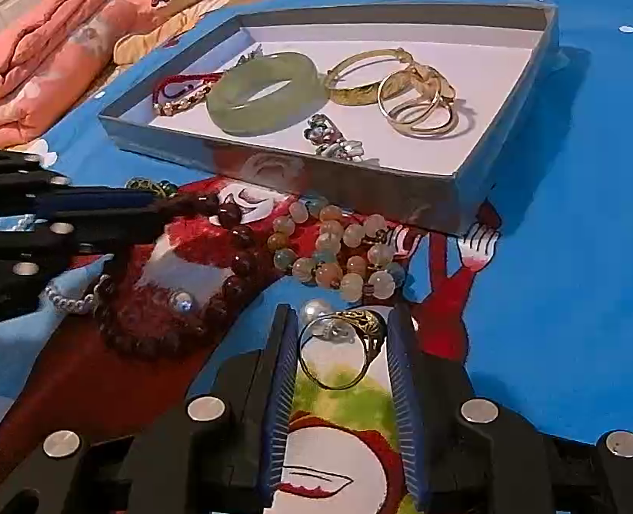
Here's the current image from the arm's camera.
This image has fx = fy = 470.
Question: Please report the distance between the lens and pixel [626, 207]. In cm, please.
Answer: 16.3cm

Question: how far away is pixel [271, 217] from the camera in this shot
In cm, please.
Answer: 23.0cm

Question: Measure pixel [466, 469] to pixel [317, 159], straight line. In cm, please.
Answer: 15.1cm

Question: Depth of pixel [466, 469] from the viewer (cm)?
Answer: 7.2cm

Question: Could you estimate how far pixel [168, 158] is from the camera (cm)?
Answer: 29.7cm

Question: Tell me how far into the scene pixel [317, 159] sits, measured from the camera. In cm, please.
Answer: 19.9cm

Question: Tell me how far it is between pixel [281, 173] and pixel [436, 170]. In cm, please.
Answer: 7.4cm

